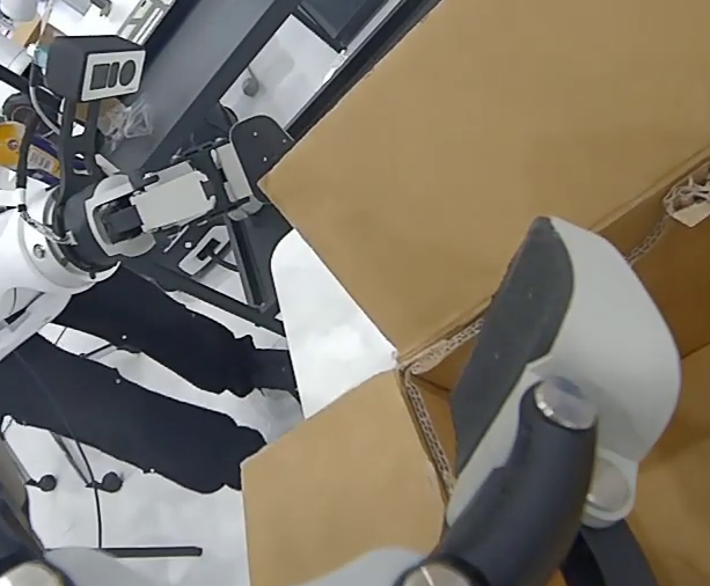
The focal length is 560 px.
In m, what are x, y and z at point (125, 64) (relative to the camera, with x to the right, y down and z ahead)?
(-0.149, -0.143, 0.336)

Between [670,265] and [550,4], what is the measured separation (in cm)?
13.8

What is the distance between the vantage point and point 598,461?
8.8 cm

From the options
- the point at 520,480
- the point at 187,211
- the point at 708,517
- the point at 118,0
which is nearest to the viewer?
the point at 520,480

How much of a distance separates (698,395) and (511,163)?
0.655 feet

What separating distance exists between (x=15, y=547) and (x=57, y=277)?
342mm

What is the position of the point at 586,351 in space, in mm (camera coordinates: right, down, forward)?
(32, 8, 85)

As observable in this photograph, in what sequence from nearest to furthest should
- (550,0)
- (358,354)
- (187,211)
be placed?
(550,0) < (187,211) < (358,354)

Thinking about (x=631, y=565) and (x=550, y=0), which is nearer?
(x=631, y=565)

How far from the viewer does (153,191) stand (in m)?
0.273

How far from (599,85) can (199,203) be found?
0.185m

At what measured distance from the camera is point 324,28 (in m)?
1.653

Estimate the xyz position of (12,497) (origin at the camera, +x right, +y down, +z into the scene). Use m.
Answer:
(-0.045, 0.028, 0.073)

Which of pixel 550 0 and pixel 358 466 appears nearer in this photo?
pixel 550 0

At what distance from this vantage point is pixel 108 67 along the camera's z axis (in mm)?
322

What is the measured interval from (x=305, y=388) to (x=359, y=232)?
296 mm

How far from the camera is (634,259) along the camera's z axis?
0.909 feet

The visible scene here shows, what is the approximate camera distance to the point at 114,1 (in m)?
1.509

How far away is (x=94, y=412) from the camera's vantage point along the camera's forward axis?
2.993 ft

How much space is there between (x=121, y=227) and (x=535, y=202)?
0.215 m

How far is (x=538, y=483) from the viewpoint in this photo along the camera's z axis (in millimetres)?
76

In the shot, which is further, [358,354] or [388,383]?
[358,354]

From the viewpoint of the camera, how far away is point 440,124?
0.828 feet
